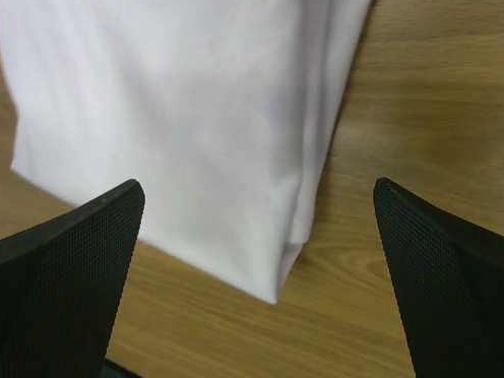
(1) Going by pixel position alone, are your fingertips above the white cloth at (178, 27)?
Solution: no
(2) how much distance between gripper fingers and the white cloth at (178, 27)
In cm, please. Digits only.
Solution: 9.3
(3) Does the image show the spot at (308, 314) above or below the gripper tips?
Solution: below
